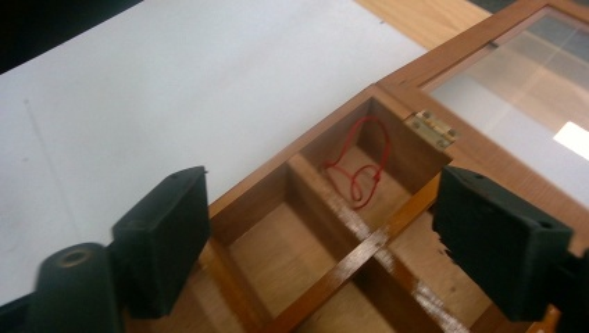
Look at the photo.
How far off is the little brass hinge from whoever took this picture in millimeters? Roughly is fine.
Approximately 161 millimetres.

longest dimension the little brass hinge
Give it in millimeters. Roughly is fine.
Looks like 25 millimetres.

